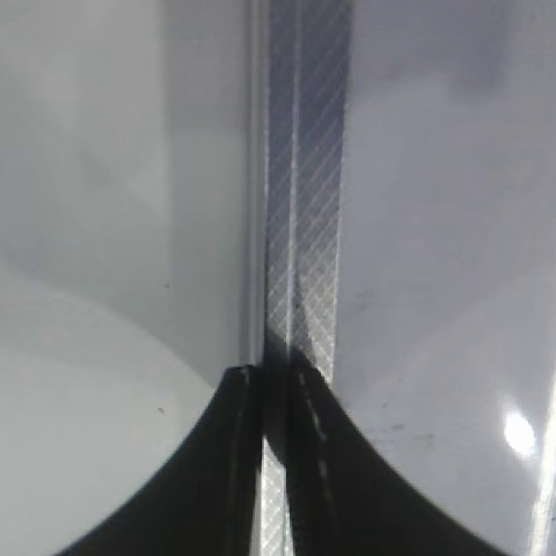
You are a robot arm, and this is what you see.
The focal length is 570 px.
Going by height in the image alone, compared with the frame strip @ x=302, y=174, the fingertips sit lower.
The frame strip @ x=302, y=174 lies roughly 0.054 m from the fingertips.
